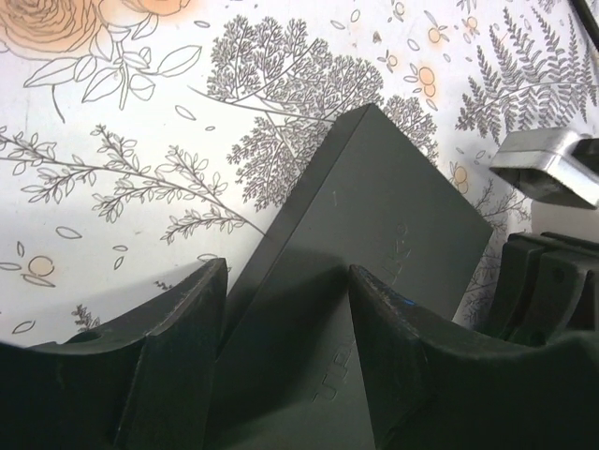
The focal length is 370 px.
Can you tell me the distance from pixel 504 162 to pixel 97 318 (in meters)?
0.201

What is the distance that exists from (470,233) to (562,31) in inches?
7.36

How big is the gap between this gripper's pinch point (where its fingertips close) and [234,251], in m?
0.026

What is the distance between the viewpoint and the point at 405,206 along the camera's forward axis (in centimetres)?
16.4

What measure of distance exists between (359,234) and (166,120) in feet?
0.296

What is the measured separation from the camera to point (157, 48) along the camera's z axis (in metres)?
0.140

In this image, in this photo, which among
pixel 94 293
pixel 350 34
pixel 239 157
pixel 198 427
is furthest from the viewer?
pixel 350 34

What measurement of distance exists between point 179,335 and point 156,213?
70 mm

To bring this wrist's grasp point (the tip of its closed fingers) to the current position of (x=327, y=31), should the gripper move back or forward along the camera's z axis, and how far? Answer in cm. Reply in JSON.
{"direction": "forward", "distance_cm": 2.3}

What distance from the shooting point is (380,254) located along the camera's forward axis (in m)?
0.160

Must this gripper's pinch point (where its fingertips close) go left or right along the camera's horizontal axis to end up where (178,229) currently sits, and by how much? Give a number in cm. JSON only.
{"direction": "left", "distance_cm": 4.4}

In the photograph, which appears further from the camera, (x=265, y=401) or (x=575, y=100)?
(x=575, y=100)

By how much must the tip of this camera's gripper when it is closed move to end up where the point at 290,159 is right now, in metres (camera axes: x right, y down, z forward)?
(0.001, -0.049, 0.017)

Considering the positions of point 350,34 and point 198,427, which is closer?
point 198,427

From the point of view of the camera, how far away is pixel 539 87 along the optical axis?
0.247 metres

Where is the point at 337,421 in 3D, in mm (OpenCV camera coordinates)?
(19, 83, 157)

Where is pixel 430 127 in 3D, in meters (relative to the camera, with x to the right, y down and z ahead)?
(0.077, -0.056, 0.204)

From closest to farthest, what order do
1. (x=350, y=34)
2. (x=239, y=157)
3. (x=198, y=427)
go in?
(x=198, y=427) → (x=239, y=157) → (x=350, y=34)

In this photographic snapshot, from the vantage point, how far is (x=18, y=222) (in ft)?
0.404

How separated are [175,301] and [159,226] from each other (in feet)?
0.170

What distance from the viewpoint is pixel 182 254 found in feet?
0.484

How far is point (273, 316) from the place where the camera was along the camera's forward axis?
14.0 centimetres

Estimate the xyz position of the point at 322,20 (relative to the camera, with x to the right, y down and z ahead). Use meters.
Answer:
(0.014, -0.098, 0.171)

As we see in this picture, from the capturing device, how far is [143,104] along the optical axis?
0.139 m

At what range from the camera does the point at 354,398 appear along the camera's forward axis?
16.0 cm

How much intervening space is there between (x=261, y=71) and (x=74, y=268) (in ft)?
0.356
